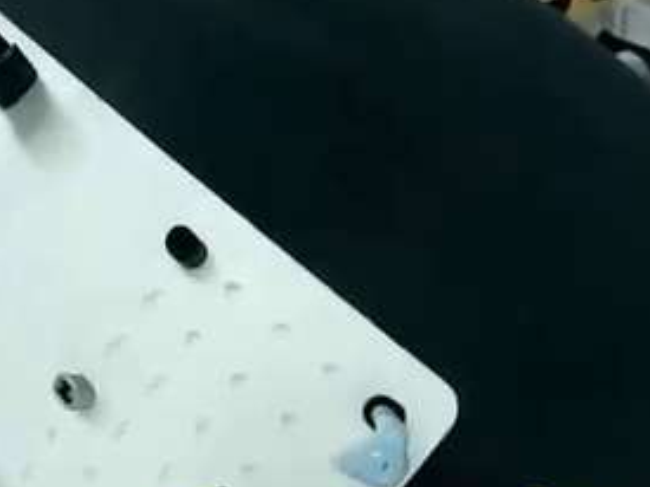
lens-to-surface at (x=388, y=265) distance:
16.6 centimeters
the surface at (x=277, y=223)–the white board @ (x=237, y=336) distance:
4.2 centimeters
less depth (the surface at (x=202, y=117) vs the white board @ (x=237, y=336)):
the white board @ (x=237, y=336)
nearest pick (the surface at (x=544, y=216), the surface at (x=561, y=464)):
the surface at (x=561, y=464)
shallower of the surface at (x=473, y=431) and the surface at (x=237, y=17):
the surface at (x=473, y=431)
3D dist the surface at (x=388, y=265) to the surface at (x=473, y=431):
6.2 centimeters
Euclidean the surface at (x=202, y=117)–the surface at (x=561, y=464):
18.3 centimeters
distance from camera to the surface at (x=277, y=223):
17.1 centimeters
